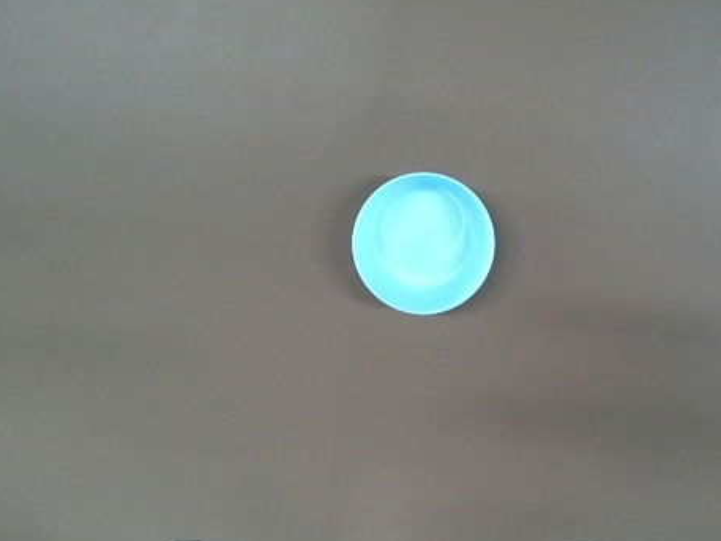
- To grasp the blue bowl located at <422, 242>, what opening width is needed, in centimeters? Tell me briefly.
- For the blue bowl located at <422, 242>, the width is 12 centimeters.
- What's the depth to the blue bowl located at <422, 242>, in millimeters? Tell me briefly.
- The estimated depth of the blue bowl located at <422, 242> from the camera is 554 millimeters.
